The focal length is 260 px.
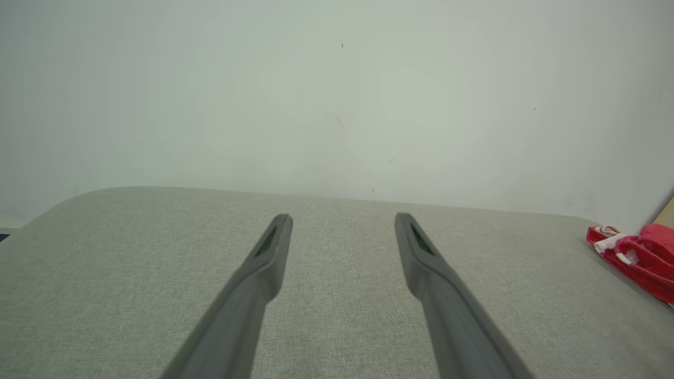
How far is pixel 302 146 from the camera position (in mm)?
571

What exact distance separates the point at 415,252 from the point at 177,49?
543mm

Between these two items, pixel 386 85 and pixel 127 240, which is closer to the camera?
pixel 127 240

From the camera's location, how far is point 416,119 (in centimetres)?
58.2

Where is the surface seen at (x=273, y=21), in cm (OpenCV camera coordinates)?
(-11.0, -28.8, 45.6)

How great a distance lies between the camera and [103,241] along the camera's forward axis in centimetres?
25.1

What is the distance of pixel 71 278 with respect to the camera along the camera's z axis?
208 mm

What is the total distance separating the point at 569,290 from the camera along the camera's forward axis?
26.8 centimetres

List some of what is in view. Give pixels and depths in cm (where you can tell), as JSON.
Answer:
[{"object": "worktop", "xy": [106, 262], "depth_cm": 22.7}, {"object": "garment", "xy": [639, 256]}]

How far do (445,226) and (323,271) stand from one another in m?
0.192

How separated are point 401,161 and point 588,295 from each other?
414mm

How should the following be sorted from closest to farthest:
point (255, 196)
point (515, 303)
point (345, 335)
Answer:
point (345, 335) < point (515, 303) < point (255, 196)

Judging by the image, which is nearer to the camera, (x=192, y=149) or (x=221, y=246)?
(x=221, y=246)

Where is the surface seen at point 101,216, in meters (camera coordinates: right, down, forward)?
(-0.266, 0.040, 0.286)

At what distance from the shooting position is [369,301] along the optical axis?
0.721ft

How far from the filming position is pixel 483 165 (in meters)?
0.657

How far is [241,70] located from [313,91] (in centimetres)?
14.1

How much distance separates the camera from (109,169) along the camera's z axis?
1.709ft
